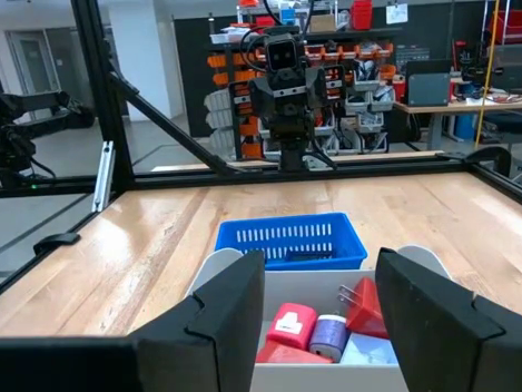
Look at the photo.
### What distance is the red charger block @ [296, 316] from the robot's fingertips? Tell me briefly.
The red charger block @ [296, 316] is 20.6 cm away.

### What distance is the blue basket @ [311, 241] from the robot's fingertips? Tell me briefly.
The blue basket @ [311, 241] is 33.1 cm away.

